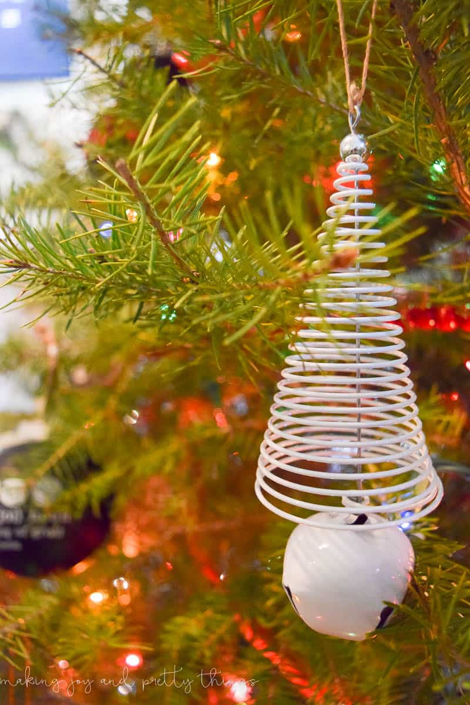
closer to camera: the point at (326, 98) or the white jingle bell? I'd say the white jingle bell.
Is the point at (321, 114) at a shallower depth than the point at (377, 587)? No
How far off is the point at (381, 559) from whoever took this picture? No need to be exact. Somewhere near 0.20 m.
